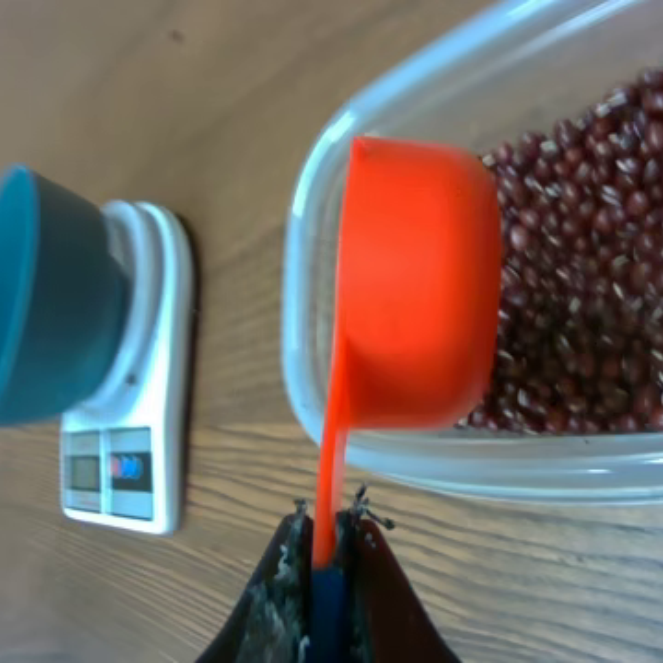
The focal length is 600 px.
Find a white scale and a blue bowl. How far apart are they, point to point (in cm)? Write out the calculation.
White scale: at (122, 435), depth ≈ 38.2 cm
Blue bowl: at (45, 293), depth ≈ 31.5 cm
Difference across the image ≈ 8.8 cm
Depth difference = 38.2 − 31.5 = 6.7 cm
Total distance = √(difference across the image² + depth difference²) = √(8.8² + 6.7²) = 11.1 cm
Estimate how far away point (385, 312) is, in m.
0.105
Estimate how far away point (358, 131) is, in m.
0.185
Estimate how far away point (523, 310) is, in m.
0.187
